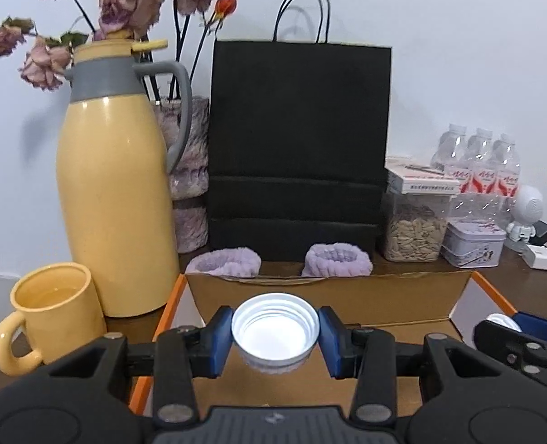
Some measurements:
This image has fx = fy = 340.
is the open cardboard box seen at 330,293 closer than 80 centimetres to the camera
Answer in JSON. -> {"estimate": true}
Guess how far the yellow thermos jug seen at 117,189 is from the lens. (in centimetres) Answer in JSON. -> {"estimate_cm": 32.1}
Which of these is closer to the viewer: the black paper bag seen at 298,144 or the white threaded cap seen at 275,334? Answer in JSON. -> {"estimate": "white threaded cap"}
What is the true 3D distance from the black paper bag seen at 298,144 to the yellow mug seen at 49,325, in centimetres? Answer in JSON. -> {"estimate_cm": 38.3}
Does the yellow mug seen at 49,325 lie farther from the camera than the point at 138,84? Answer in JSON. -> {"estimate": false}
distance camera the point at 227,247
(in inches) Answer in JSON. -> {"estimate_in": 20.3}
